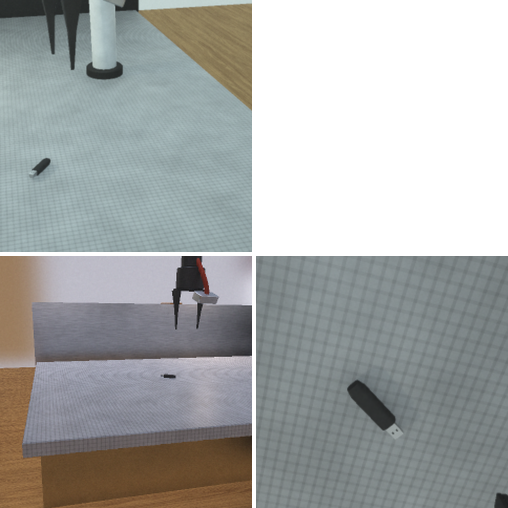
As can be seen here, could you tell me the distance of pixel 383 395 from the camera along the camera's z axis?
280mm

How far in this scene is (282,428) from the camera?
0.930 ft

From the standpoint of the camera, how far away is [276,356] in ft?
0.856

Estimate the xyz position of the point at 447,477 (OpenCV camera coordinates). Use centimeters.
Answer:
(5.2, 7.6, 31.4)

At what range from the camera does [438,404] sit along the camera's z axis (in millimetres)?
286

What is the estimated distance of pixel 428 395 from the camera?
28.3cm

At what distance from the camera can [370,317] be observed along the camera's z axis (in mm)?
256

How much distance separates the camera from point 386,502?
319mm

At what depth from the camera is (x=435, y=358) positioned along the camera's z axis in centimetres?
27.2

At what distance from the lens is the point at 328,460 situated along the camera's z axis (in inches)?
11.73
